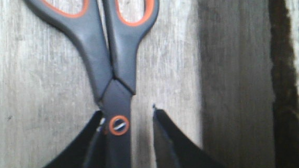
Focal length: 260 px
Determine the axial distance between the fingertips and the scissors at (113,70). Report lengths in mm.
about 33mm
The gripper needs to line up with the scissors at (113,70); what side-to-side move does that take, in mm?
12mm to the left
